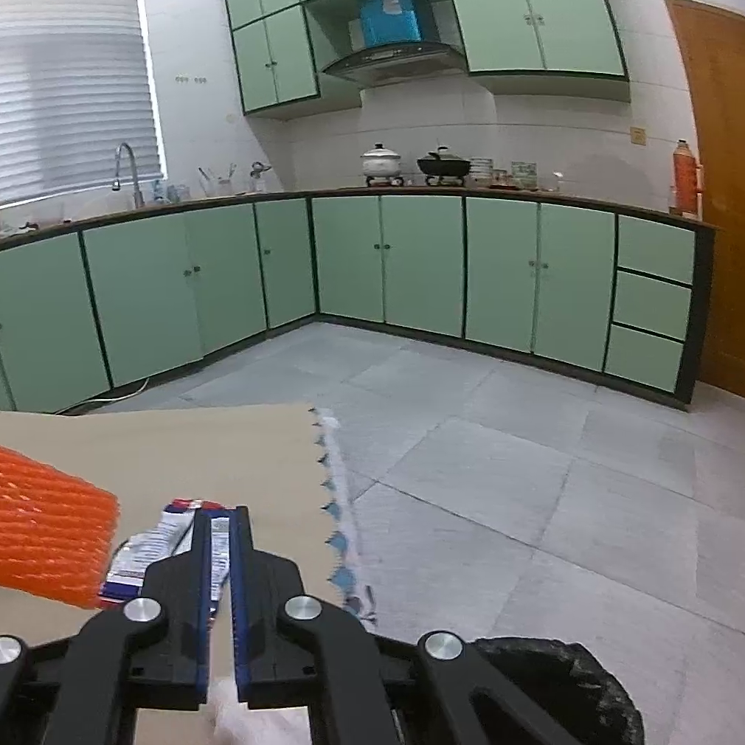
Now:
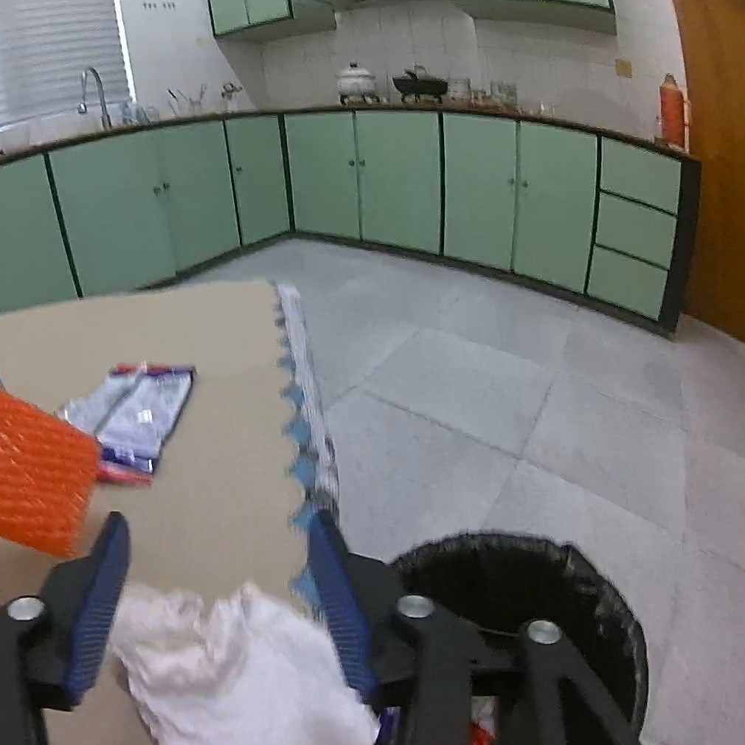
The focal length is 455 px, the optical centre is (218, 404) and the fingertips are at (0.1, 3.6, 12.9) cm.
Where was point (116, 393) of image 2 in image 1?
[175, 531]
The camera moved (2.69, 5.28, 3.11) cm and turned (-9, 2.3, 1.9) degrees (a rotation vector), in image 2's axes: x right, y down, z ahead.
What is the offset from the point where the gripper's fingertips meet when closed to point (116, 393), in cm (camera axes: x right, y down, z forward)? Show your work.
Match in image 1: (175, 531)
Lens distortion: small
With the camera's turn undone = (175, 531) rotated by (9, -2.3, -1.9) degrees = (161, 459)
Disparity in y = 459 − 393 = 66 px
Pixels from centre = 459 − 404 = 55 px
Depth = (focal length × move down − pixels from centre × move ahead) / disparity = (455 × 5.28 − 55 × 3.11) / 66 = (2402.4 − 171.05) / 66 = 2231.35 / 66 = 33.8 cm
Right of the camera ≈ -7.8 cm
Down from the camera ≈ -0.9 cm
From the fingertips = (right, down, depth) − fingertips = (-7.8, -0.9, 33.8) − (0.1, 3.6, 12.9) = (-7.9, -4.5, 20.9) cm
Is that point where the fingertips would close? no
